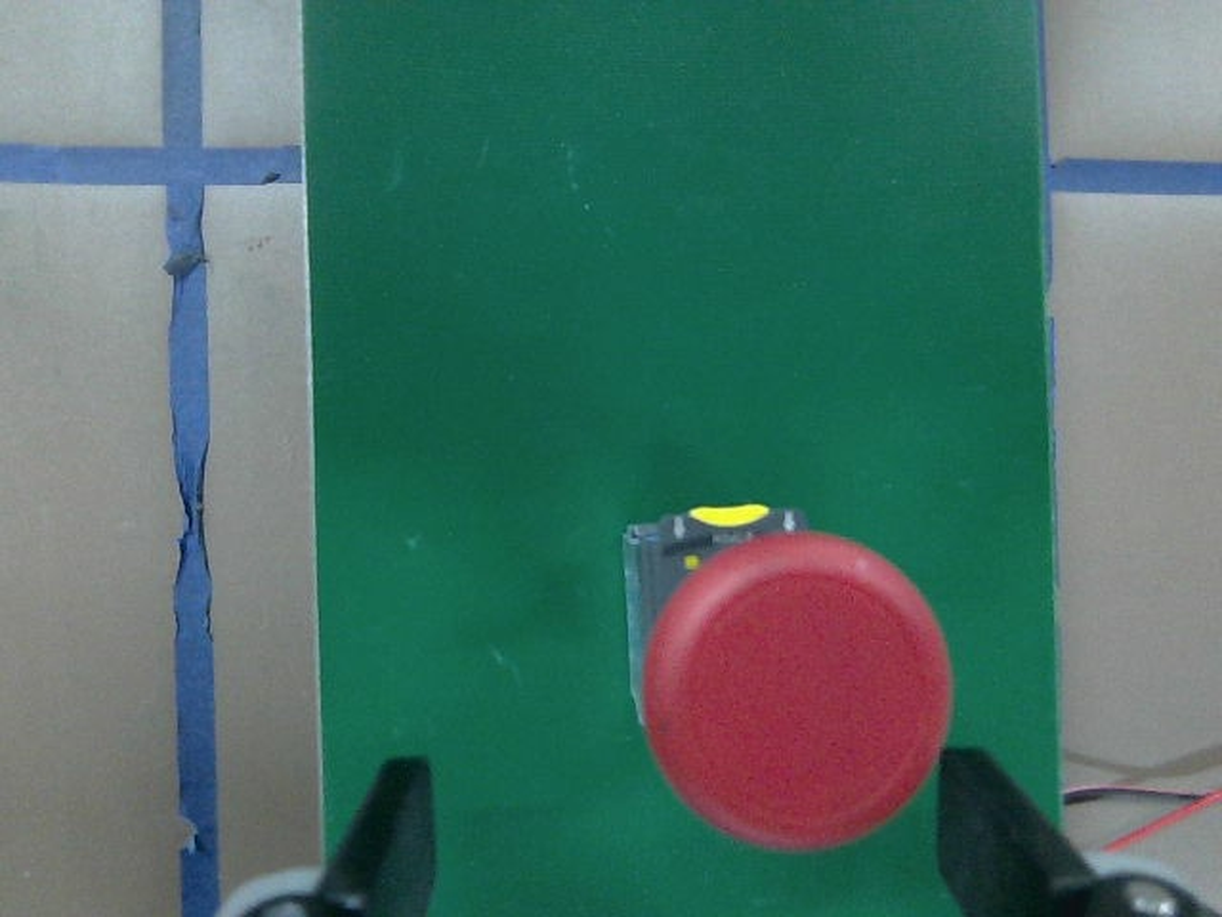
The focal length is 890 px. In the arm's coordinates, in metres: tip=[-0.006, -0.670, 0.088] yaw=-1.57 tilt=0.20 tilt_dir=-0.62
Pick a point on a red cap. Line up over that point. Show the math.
Red cap: at (797, 690)
Where the gripper would land: (680, 778)
Offset right in the picture ≈ 0.014 m
Offset up in the picture ≈ 0.021 m
Picture right, in the arm's axes = (cos(yaw), sin(yaw)) = (cos(-1.57), sin(-1.57)) = (0.001, -1.000)
Picture up, in the arm's axes = (-sin(yaw), cos(yaw)) = (1.000, 0.001)
Move = offset right · picture right + offset up · picture up = 0.014 · (0.001, -1.000) + 0.021 · (1.000, 0.001) = (0.021, -0.014) m
Goal = tip + move = (-0.006, -0.670) + (0.021, -0.014) = (0.015, -0.684) m
Length of the move = √(0.021² + (-0.014)²) = 0.025 m
Lined up before moving (within 0.02 m)? 0.025 ≥ 0.02, so no
